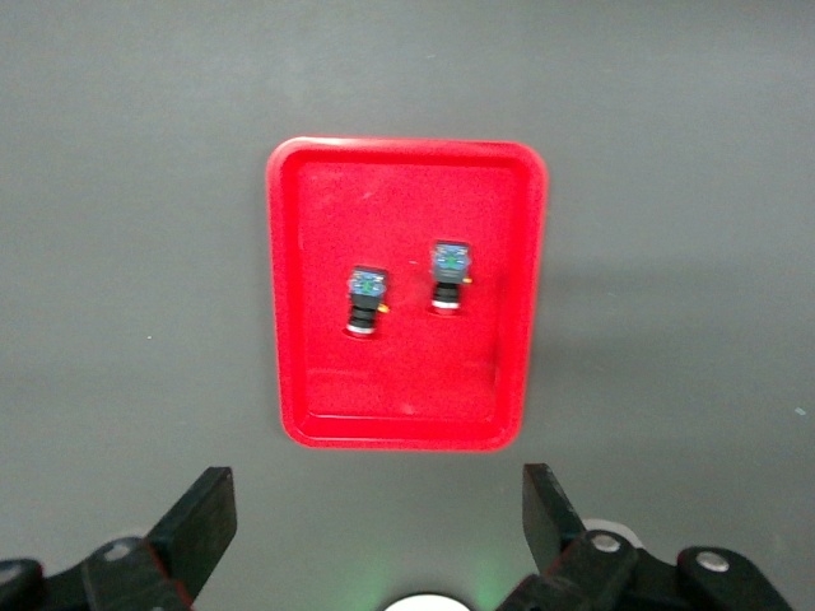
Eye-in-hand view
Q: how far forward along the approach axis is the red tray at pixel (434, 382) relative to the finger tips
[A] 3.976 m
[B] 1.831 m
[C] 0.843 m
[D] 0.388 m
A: [D]
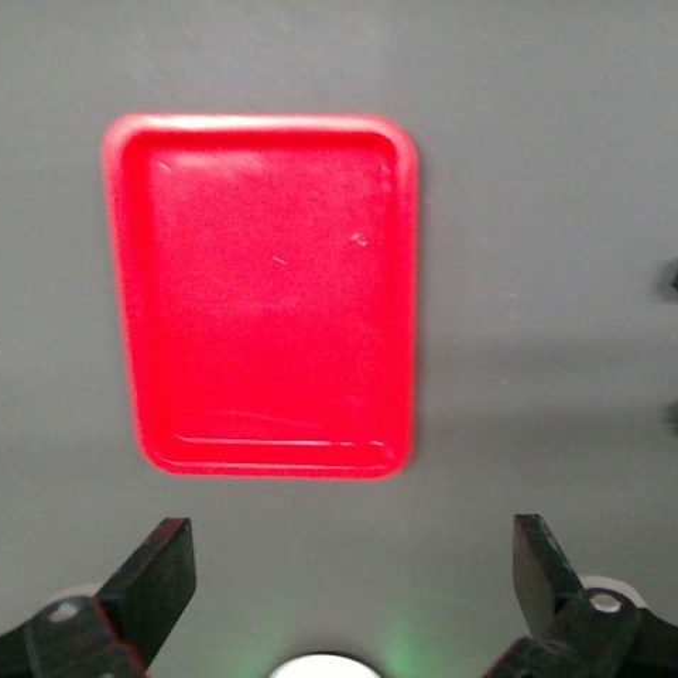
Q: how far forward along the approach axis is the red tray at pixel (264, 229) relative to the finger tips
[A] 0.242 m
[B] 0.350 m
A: [B]
